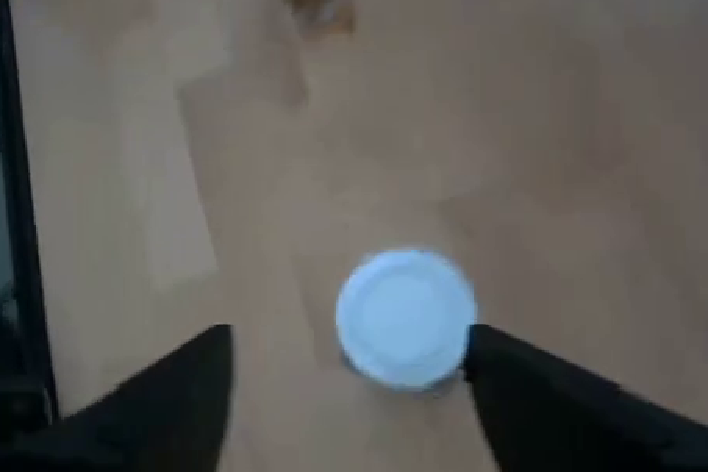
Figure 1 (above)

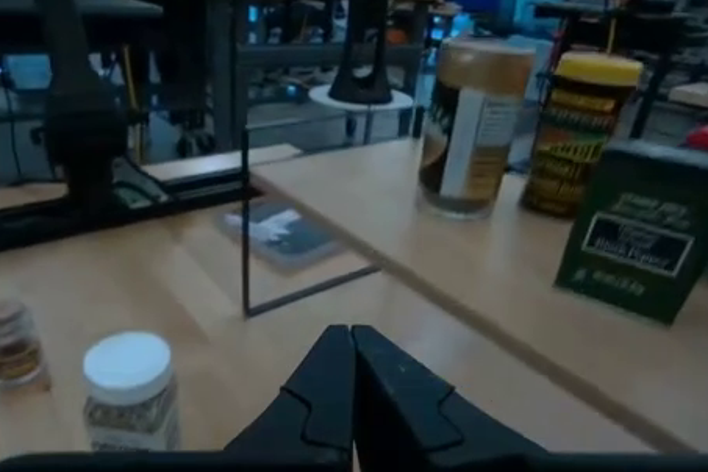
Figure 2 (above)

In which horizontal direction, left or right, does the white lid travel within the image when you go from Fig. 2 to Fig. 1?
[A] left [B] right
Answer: [B]
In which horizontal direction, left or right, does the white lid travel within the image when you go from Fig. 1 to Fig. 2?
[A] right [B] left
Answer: [B]
